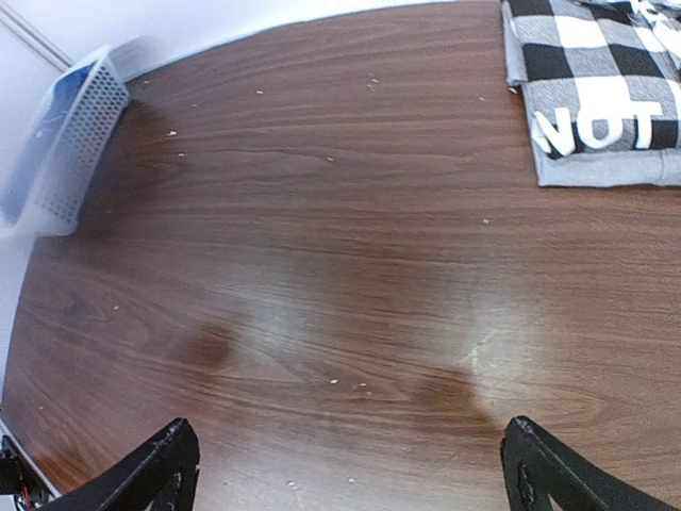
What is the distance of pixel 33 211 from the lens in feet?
1.179

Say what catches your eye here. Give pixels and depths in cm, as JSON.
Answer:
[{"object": "basket", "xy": [75, 144], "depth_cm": 41.7}, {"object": "plain shirt", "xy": [607, 168], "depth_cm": 21.5}]

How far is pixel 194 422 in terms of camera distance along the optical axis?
27.9cm

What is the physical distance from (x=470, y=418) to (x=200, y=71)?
0.547 metres

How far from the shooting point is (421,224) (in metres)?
0.270

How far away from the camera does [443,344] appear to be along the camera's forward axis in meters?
0.236

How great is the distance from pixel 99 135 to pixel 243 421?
496 mm

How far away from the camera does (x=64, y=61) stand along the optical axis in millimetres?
538

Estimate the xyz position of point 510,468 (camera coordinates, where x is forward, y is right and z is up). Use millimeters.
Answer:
(86, 49, -64)

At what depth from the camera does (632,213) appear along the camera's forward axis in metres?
0.214

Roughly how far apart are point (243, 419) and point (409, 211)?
0.215 meters

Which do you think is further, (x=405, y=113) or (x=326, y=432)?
(x=405, y=113)

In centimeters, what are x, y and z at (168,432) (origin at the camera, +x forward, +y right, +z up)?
(8.0, -4.7, -4.8)

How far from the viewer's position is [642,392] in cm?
17.5

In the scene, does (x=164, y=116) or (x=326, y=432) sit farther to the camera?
(x=164, y=116)

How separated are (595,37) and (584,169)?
112 mm

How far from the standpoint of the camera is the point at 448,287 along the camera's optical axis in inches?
9.76

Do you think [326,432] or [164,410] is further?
[164,410]
